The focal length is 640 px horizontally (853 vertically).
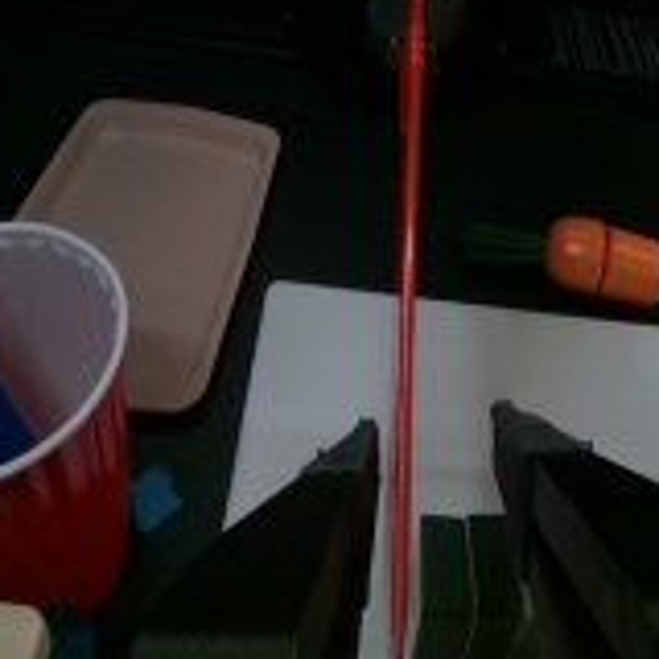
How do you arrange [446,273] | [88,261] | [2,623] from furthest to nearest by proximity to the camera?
[446,273] → [88,261] → [2,623]

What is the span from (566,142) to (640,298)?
156mm

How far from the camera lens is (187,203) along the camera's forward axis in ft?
1.42

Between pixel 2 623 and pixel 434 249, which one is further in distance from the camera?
pixel 434 249

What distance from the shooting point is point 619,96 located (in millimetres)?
536

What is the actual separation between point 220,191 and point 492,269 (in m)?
0.19

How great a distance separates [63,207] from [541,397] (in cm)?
31.2

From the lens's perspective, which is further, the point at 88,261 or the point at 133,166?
the point at 133,166

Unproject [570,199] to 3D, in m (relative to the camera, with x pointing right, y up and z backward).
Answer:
(0.183, 0.074, -0.466)

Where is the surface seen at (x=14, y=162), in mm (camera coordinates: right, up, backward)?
(-213, 85, -461)

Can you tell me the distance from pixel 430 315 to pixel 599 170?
0.20 meters

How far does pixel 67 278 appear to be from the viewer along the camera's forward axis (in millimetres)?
267

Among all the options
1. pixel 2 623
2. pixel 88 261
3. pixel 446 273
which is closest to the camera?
pixel 2 623

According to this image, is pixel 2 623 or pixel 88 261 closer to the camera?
pixel 2 623

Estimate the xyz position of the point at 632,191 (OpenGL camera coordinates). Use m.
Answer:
(0.237, 0.082, -0.474)

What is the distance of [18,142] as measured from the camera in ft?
1.55

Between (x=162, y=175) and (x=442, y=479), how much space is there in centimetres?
25.0

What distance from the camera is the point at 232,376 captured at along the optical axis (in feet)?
1.17

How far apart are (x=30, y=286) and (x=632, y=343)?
1.075 ft

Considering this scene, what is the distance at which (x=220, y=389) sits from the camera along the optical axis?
35.1 centimetres

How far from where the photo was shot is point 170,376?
1.151ft

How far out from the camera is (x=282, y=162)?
18.56 inches

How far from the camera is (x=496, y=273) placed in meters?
0.42
